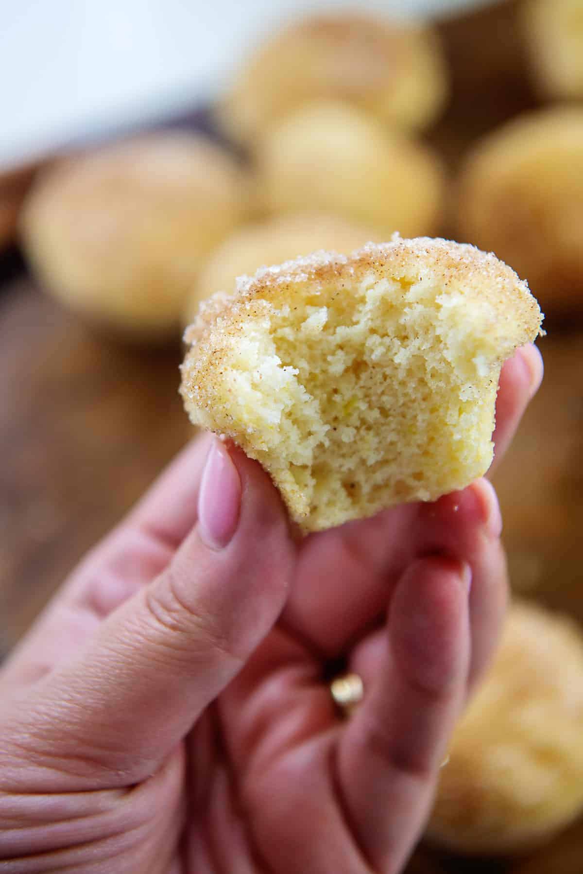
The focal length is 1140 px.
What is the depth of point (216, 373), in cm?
12.9
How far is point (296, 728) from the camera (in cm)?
17.6
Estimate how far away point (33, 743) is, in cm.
13.4
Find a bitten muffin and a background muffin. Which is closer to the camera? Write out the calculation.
Bitten muffin: pixel (362, 372), depth ≈ 13.7 cm
Background muffin: pixel (340, 73), depth ≈ 31.7 cm
Comparison: 13.7 < 31.7
Closer: bitten muffin
